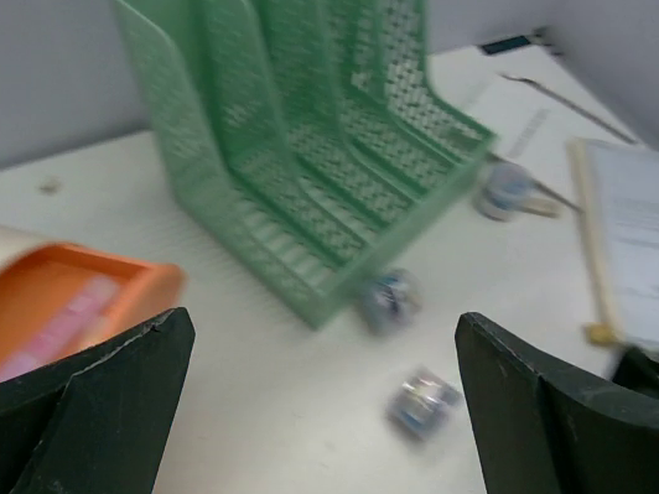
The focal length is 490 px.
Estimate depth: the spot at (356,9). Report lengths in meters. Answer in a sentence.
The distance from the camera to the spot at (356,9) is 0.646 m.
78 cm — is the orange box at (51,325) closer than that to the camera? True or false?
True
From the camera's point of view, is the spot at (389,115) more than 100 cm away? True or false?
False
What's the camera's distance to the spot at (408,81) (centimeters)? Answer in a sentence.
The camera sees the spot at (408,81) at a depth of 66.2 cm.
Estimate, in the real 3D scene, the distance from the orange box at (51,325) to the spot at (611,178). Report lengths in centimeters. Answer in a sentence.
The Euclidean distance from the orange box at (51,325) to the spot at (611,178) measures 70.3 cm.
